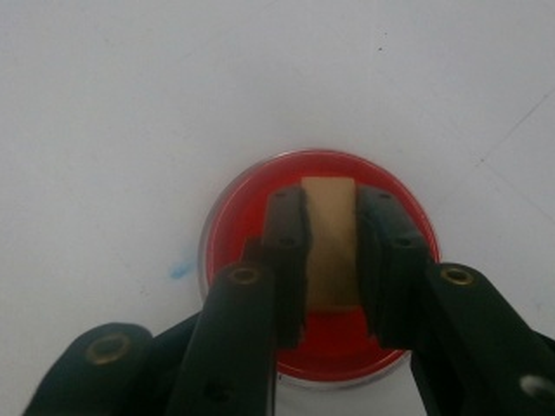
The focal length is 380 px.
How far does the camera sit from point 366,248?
87mm

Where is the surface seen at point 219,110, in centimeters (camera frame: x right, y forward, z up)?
(-2.4, 15.7, 4.0)

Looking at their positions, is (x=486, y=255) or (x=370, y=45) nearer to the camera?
(x=486, y=255)

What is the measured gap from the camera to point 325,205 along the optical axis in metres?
0.101

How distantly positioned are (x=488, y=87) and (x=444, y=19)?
1.68 inches

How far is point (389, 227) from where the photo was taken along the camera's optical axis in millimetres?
82

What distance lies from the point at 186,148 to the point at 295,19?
83mm

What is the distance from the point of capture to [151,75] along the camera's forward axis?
16.1 cm

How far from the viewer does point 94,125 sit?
15.1cm

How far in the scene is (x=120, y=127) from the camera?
0.152 metres

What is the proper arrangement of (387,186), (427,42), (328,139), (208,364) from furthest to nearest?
(427,42) → (328,139) → (387,186) → (208,364)

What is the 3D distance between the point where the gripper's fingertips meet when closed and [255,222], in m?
0.027

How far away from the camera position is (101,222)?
0.137m

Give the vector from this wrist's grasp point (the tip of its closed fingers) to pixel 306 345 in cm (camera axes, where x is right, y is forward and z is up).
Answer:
(-0.6, 0.1, -3.5)

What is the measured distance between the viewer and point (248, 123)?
155mm

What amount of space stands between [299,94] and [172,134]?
5.5 cm

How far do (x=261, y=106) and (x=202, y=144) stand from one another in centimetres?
3.0

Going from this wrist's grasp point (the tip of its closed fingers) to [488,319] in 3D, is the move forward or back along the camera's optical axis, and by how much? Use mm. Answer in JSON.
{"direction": "back", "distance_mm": 53}

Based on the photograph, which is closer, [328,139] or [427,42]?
[328,139]

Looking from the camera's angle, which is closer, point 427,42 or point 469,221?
point 469,221

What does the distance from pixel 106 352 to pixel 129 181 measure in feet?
0.309

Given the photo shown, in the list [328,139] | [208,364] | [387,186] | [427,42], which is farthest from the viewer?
[427,42]

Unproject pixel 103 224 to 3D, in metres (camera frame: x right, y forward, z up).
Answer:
(-0.062, 0.137, -0.006)

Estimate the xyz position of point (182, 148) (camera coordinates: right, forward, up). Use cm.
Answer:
(-3.7, 15.0, 2.3)

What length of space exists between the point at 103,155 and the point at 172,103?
0.034 metres

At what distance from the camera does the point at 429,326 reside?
2.76 inches

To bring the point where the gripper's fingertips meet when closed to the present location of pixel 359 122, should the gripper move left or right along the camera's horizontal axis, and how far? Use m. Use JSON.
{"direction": "right", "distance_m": 0.020}
